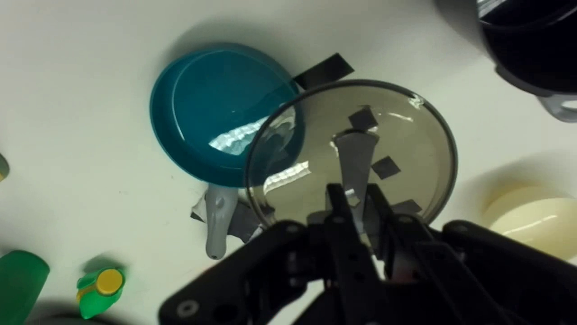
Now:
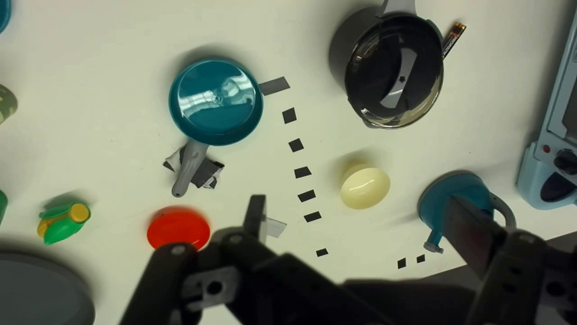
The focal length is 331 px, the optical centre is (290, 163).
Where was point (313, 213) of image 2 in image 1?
hidden
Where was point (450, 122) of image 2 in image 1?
out of view
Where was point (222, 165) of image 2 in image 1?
[272, 209]
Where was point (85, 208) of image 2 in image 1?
[118, 273]
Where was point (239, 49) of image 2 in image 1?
[245, 22]
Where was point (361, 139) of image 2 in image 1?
[521, 141]
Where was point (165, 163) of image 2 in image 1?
[192, 214]
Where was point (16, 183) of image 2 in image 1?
[46, 248]
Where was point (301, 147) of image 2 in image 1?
[395, 170]
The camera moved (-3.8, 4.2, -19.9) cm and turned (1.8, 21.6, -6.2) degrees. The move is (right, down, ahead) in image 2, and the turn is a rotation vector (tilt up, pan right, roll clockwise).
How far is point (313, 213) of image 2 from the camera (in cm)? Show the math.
Same point in image 1: hidden, so can't triangulate
Estimated depth ~ 56.8 cm
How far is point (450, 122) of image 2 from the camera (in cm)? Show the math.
Same point in image 1: out of view, so can't triangulate
Estimated depth ~ 51.4 cm
